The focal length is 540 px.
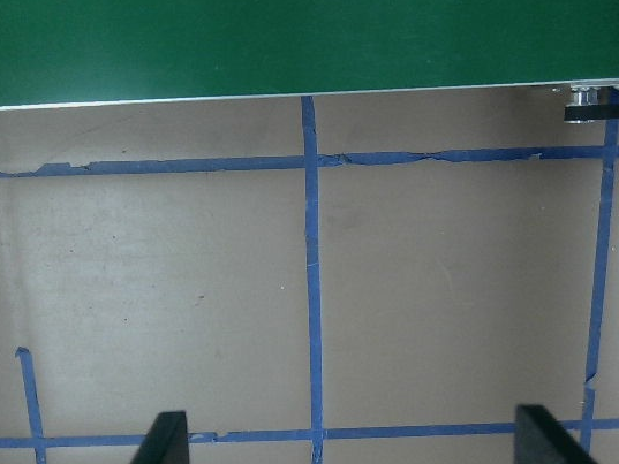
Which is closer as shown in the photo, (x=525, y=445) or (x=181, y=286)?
(x=525, y=445)

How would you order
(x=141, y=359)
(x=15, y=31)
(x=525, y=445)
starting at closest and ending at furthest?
1. (x=525, y=445)
2. (x=15, y=31)
3. (x=141, y=359)

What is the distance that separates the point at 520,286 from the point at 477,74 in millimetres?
196

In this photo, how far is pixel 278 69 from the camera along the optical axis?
341mm

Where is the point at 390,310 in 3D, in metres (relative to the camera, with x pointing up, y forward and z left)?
(-0.066, 0.455, -0.068)

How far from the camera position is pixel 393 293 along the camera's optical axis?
452mm

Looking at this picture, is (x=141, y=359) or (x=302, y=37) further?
(x=141, y=359)

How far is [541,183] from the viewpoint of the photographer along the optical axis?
43.3 centimetres

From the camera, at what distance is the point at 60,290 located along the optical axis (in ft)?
1.472

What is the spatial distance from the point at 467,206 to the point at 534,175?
58 mm

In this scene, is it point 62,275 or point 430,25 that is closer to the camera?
point 430,25

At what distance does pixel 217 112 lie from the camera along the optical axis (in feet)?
1.371

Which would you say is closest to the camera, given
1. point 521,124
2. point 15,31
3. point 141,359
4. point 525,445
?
point 525,445

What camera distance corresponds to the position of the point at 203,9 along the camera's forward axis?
0.335 metres

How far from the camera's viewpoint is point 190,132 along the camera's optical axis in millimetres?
421

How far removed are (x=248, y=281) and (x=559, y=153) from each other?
272mm

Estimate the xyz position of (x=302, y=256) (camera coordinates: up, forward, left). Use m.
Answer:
(-0.020, 0.444, 0.006)

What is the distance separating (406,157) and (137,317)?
10.24 inches

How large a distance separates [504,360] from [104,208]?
361 millimetres

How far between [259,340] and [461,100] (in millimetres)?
257

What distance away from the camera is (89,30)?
336 millimetres

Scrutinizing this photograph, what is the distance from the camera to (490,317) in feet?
1.499

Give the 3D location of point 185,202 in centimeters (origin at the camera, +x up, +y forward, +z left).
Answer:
(2.4, 43.4, 10.1)
